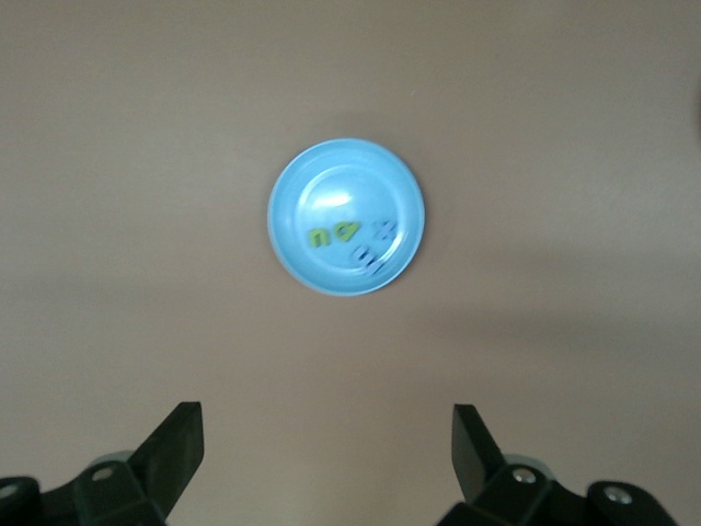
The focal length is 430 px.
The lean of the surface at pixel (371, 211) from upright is 89 degrees.
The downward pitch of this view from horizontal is 81 degrees.
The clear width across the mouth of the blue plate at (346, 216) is 19 centimeters.
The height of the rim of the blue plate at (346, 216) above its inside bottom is 2 centimeters.
